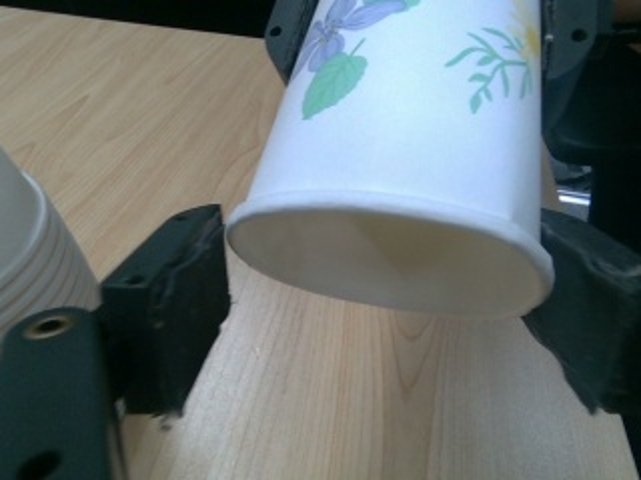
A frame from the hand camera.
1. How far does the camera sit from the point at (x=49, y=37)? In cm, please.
44.8
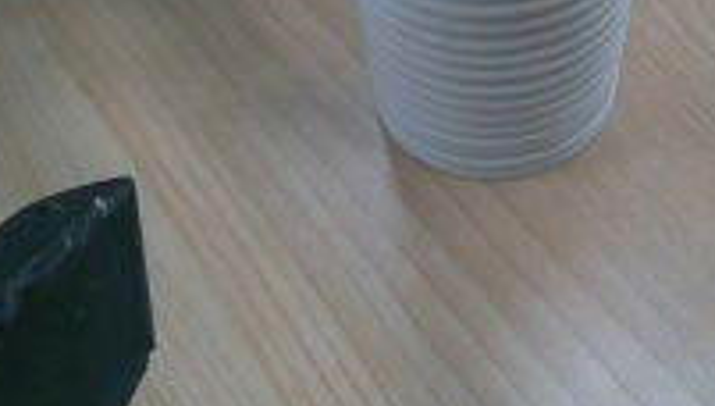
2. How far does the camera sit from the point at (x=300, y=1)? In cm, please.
26.5
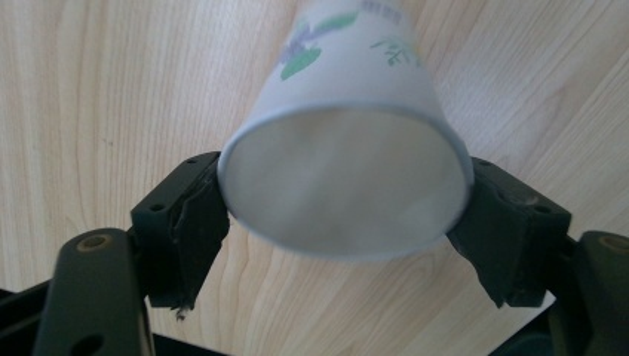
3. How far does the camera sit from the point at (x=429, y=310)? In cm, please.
23.6
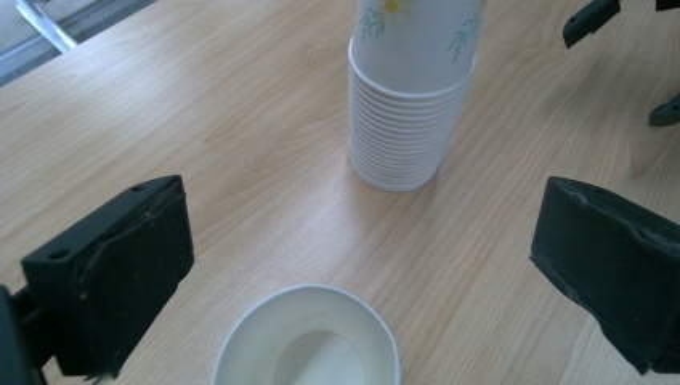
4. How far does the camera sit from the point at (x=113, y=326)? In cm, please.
6.3
